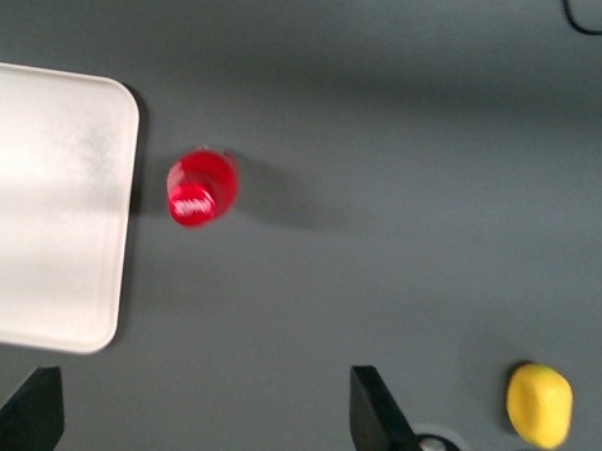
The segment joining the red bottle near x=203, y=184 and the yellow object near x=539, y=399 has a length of 41.3 cm.
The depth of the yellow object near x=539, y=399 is 46.5 cm.
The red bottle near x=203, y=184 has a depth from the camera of 28.0 cm.
